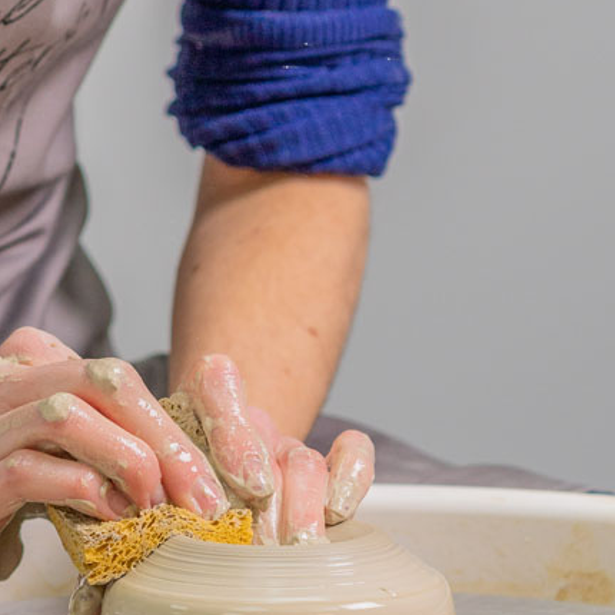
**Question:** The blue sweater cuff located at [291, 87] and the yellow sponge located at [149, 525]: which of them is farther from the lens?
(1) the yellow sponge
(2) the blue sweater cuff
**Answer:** (2) the blue sweater cuff

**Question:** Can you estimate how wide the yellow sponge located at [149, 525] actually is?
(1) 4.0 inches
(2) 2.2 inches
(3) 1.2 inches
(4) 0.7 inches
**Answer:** (2) 2.2 inches

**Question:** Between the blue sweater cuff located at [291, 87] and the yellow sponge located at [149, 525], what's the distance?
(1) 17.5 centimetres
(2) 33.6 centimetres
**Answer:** (2) 33.6 centimetres

